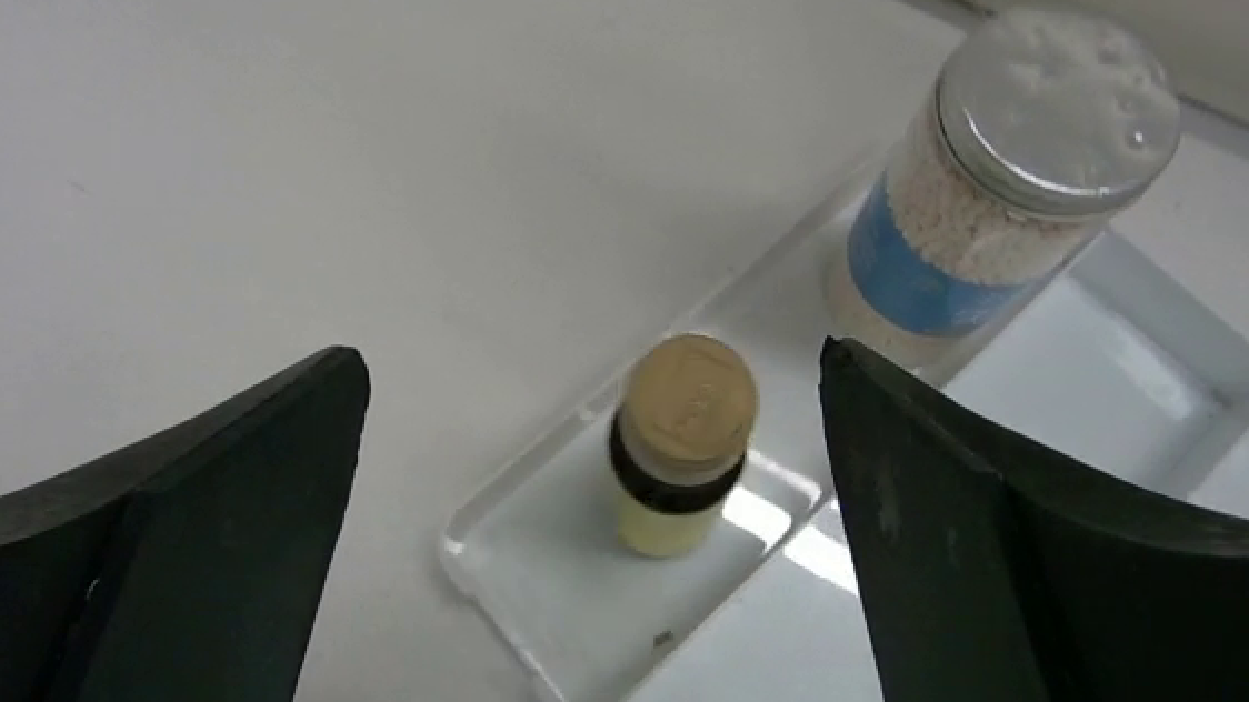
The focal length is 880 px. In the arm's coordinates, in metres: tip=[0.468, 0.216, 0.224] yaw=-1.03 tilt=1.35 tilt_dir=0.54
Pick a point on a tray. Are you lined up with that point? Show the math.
Tray: at (718, 658)
Spot straight below the gripper: (602, 541)
Gap right in the image ~ 0.040 m
Gap up in the image ~ -0.038 m
Image right, in the arm's axes = (cos(yaw), sin(yaw)) = (cos(-1.03), sin(-1.03)) = (0.515, -0.857)
Image up, in the arm's axes = (-sin(yaw), cos(yaw)) = (0.857, 0.515)
Move = gap right * image right + gap up * image up = 0.040 * (0.515, -0.857) + (-0.038) * (0.857, 0.515) = (-0.012, -0.054) m
New position = tip + move = (0.468, 0.216) + (-0.012, -0.054) = (0.456, 0.162) m
Distance to move = sqrt((-0.012)**2 + (-0.054)**2) = 0.055 m
Lined up (within 0.02 m)? 0.055 >= 0.02, so no
